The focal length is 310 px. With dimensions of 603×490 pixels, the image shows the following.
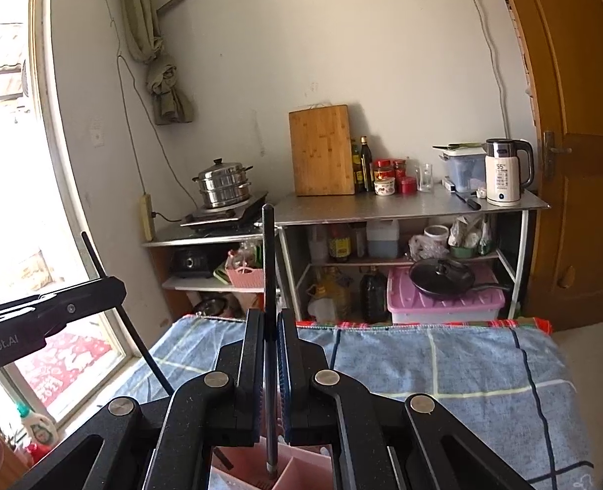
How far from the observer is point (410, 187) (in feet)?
4.401

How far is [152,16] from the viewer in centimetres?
121.5

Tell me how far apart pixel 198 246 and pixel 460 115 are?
148.2 centimetres

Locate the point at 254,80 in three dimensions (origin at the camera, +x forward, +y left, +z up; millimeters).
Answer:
(1449, 229, 874)

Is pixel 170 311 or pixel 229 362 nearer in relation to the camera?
pixel 229 362

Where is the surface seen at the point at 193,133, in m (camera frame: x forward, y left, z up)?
(1.634, 0.621, 0.659)

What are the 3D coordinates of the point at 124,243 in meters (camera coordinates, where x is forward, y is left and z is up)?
(1.296, 0.848, 0.004)

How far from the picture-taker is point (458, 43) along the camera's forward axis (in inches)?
43.50

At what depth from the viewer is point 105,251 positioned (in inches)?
47.13

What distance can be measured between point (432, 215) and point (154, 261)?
133.7 centimetres

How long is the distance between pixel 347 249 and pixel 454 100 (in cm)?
93.0

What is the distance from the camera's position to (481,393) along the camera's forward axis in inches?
13.72

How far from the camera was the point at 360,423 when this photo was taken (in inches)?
2.47

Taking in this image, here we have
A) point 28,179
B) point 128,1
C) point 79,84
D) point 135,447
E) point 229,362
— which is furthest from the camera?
point 28,179

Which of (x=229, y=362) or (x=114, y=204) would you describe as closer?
(x=229, y=362)

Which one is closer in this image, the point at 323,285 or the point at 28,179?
the point at 323,285

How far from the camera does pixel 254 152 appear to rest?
5.271 feet

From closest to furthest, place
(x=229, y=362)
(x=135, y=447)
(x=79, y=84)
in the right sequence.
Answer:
1. (x=135, y=447)
2. (x=229, y=362)
3. (x=79, y=84)

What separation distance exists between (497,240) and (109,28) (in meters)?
2.259

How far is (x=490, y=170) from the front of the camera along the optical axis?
3.151ft

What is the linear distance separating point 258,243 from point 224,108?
806 mm

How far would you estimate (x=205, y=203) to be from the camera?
1.425m

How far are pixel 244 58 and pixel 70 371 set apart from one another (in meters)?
2.152
